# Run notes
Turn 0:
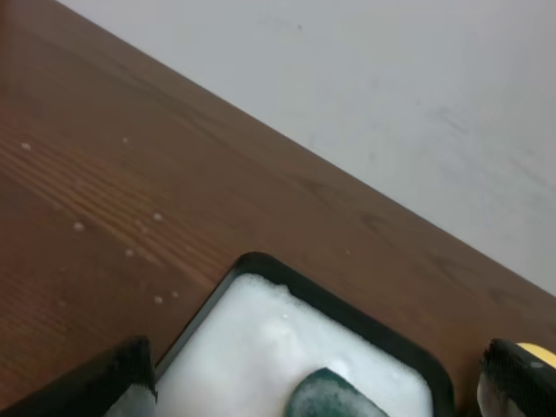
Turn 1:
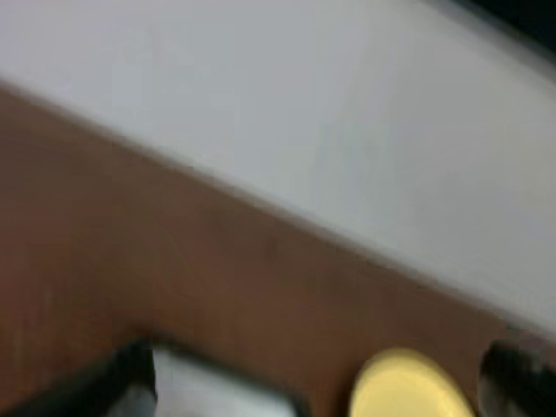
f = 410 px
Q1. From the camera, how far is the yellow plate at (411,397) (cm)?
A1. approx. 47.1 cm

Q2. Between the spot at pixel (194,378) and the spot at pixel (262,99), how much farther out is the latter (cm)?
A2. approx. 19.9 cm

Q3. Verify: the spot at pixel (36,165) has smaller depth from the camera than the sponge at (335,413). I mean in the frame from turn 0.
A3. no

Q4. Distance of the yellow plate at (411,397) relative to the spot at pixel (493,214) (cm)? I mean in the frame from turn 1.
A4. approx. 33.8 cm

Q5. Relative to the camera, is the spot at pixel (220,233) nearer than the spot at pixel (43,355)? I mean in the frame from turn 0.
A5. no

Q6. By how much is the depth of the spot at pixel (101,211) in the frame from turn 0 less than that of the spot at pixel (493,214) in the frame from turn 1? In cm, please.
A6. 30.8 cm

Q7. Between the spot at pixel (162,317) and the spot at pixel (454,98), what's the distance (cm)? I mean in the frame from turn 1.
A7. approx. 45.7 cm

